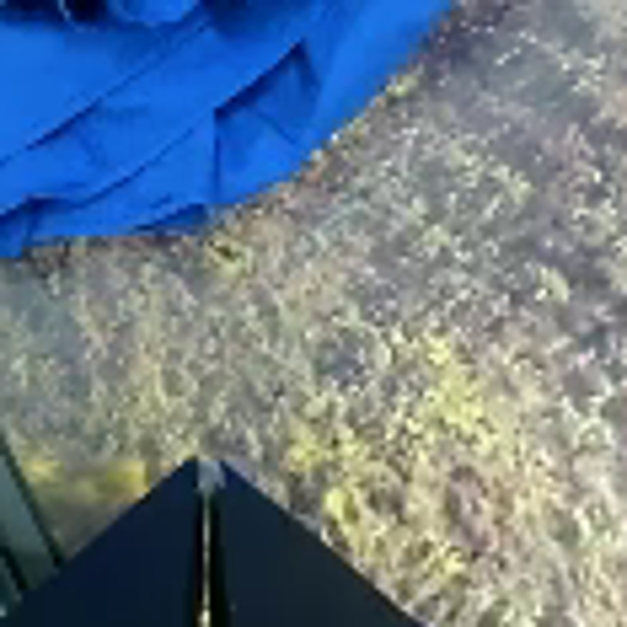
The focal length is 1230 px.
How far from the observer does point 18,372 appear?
52.2 centimetres

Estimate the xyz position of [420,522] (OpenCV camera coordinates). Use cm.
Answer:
(3.8, 7.5, 44.2)

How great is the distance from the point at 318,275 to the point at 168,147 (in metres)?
0.088

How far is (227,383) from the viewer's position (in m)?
0.488

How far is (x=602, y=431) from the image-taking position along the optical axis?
43.7cm

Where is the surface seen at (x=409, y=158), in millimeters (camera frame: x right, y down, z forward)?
(39, -63, 507)

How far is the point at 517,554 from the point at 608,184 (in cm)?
14.6

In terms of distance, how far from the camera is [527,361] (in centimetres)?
45.6

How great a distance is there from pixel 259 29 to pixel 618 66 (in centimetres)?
14.7

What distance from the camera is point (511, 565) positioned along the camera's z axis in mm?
426

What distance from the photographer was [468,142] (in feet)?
1.646

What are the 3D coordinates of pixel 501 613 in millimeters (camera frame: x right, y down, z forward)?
(63, 102, 420)

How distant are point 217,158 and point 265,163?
0.86 inches

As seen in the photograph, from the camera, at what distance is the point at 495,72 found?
0.512m

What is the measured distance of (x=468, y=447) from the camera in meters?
0.448

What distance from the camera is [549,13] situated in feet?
1.693

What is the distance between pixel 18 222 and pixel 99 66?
0.251ft

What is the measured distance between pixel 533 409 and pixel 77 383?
188 millimetres
